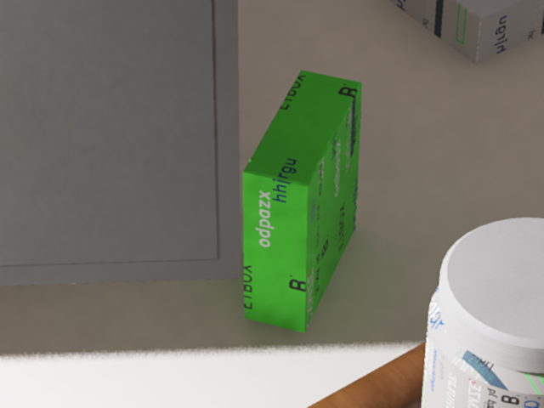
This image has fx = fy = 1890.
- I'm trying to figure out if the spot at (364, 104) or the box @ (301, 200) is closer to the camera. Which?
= box @ (301, 200)
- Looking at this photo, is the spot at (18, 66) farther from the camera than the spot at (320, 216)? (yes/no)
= no
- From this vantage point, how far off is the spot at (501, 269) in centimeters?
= 62.3
